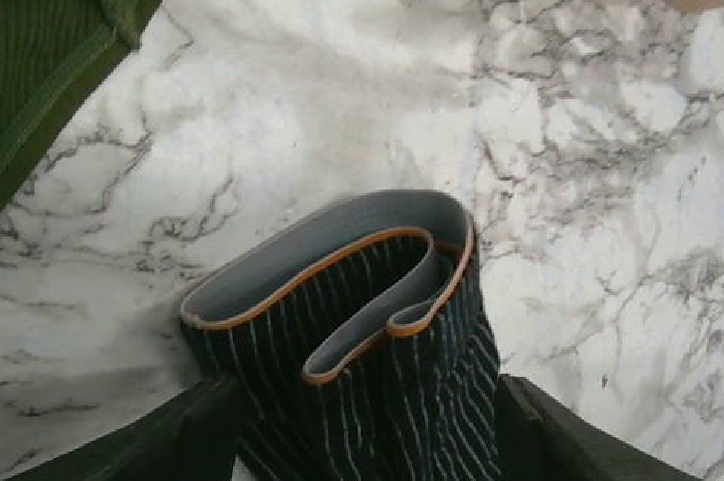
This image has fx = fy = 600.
What distance is the striped cloth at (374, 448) from the robot's fingertips? Use cm.
Around 3.9 cm to the striped cloth.
